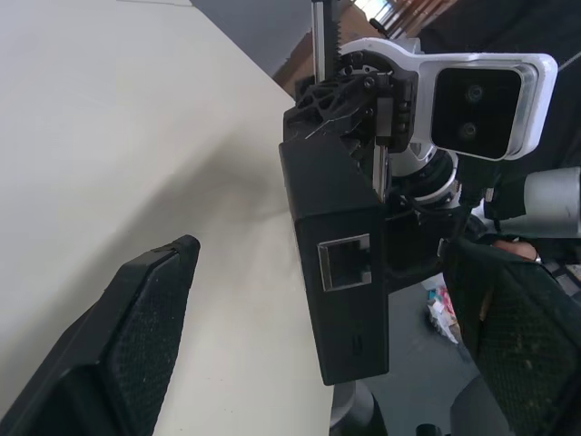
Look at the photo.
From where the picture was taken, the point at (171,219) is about 0.25 metres away.
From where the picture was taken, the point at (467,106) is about 0.15 metres away.
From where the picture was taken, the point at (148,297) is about 0.07 metres away.
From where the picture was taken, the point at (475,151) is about 0.16 metres away.
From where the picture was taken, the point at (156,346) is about 0.07 metres away.
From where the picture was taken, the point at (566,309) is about 0.06 metres away.
